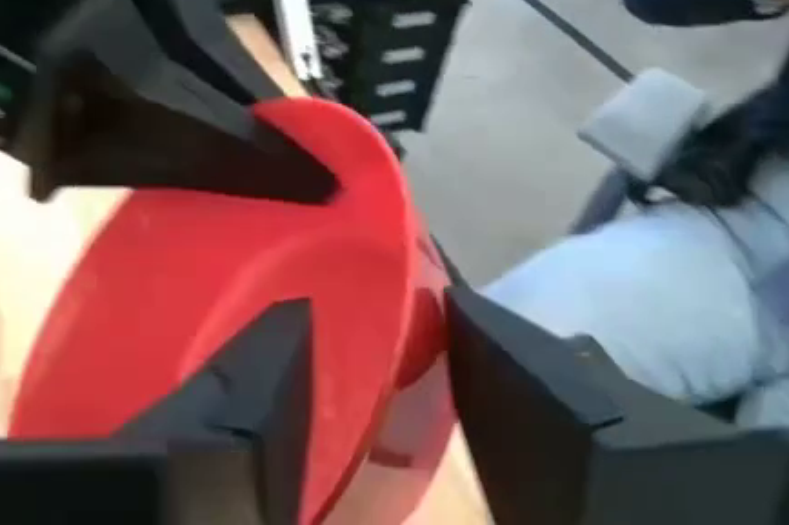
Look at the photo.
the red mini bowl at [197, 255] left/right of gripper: left
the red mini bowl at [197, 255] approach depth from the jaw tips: 6.4 centimetres
